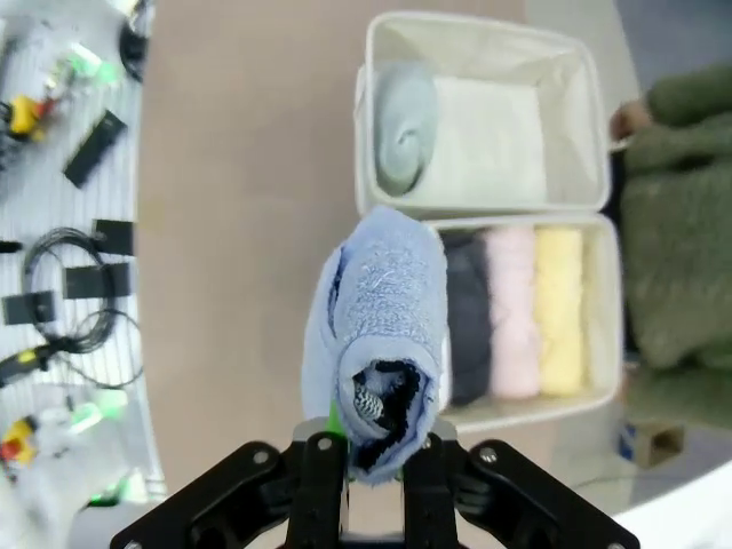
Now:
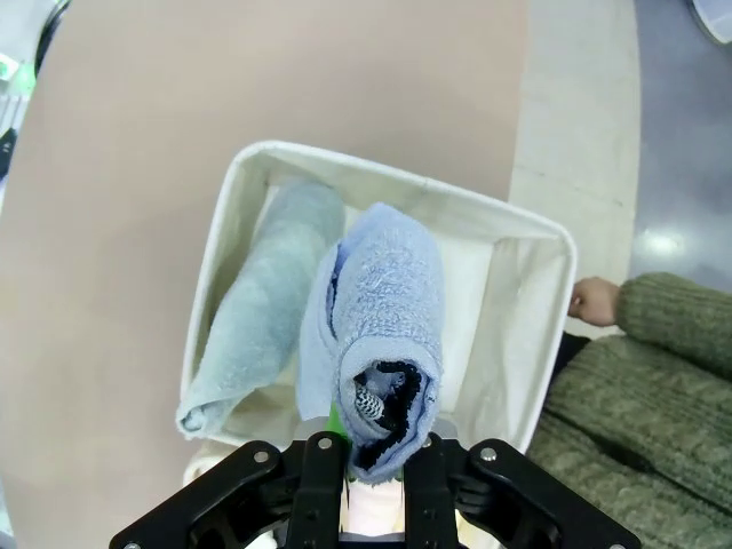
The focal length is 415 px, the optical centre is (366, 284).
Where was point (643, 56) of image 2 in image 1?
out of view
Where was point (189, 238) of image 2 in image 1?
[320, 121]
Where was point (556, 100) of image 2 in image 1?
[542, 23]
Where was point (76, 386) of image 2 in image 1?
[238, 267]
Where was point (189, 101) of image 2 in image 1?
[291, 34]
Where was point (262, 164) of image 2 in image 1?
[379, 38]
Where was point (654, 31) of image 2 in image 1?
out of view
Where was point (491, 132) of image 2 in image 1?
[507, 17]
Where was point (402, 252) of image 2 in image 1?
moved
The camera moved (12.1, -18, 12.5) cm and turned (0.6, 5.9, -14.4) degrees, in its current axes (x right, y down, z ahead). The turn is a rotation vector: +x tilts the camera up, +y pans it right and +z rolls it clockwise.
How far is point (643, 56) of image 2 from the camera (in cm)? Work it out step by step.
Match in image 1: out of view, so can't triangulate
Depth by eye ≈ 148.2 cm
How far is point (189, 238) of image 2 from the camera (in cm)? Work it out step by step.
Match in image 1: (320, 121)
Lens distortion: too large to triangulate
Depth by eye ≈ 39.4 cm
